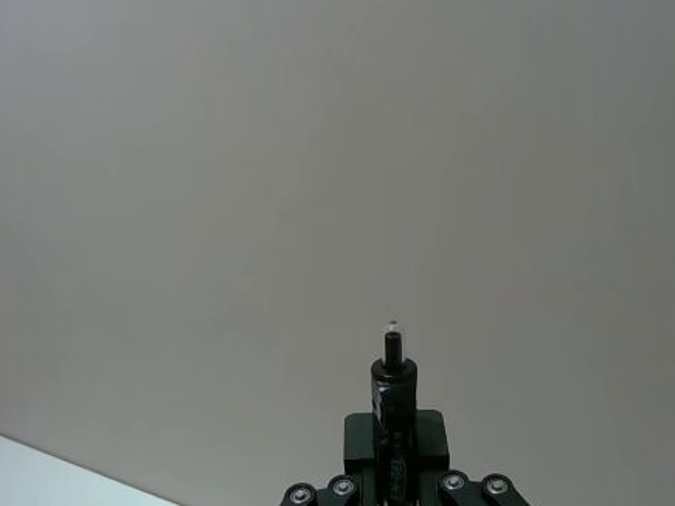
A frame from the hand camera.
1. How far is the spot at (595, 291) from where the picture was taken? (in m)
Around 0.272 meters.
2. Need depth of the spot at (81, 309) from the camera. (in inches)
Looks like 22.2 inches.
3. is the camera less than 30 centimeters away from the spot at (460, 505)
Yes.
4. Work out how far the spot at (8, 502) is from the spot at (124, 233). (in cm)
I'd say 37.7 centimeters.
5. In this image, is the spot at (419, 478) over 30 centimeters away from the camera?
No.
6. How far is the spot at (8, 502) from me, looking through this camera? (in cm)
It's about 66.0 centimeters away.
